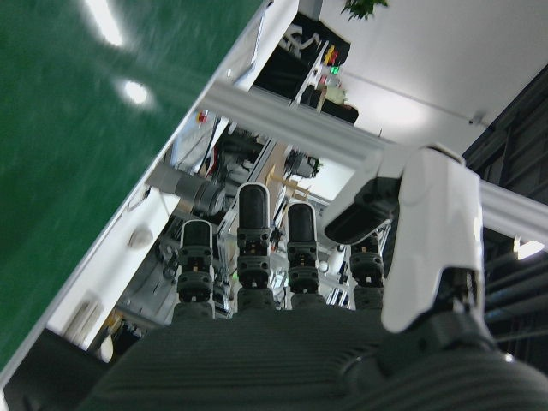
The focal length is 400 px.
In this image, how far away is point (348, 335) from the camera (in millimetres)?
122

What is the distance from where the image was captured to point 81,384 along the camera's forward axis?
529mm

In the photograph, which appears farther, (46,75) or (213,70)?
(213,70)

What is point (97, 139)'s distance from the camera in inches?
12.23

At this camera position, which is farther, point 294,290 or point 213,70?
point 213,70

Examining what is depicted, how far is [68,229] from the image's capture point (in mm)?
311

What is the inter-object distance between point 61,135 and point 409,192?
0.25m

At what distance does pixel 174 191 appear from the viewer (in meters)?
0.93

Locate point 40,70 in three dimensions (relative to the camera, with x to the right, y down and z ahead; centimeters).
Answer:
(-14.2, -8.3, 23.9)

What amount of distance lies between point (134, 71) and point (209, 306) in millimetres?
220

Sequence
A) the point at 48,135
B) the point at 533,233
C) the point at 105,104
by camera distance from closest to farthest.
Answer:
the point at 48,135 → the point at 105,104 → the point at 533,233

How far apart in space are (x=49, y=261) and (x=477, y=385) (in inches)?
12.13

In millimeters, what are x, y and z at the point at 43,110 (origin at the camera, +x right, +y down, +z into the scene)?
(-148, -62, 253)

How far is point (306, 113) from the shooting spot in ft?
2.12

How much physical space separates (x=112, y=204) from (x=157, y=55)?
0.455 feet

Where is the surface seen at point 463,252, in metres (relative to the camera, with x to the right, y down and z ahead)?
(0.051, 0.012, 0.107)

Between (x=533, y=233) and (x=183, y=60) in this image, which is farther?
(x=533, y=233)

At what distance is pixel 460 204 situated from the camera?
0.375 feet

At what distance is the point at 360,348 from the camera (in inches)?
4.59

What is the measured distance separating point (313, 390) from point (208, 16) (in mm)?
394

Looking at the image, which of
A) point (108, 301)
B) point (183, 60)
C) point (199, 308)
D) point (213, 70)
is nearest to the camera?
point (199, 308)

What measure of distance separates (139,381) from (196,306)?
0.09m

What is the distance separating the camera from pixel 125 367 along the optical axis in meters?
0.11
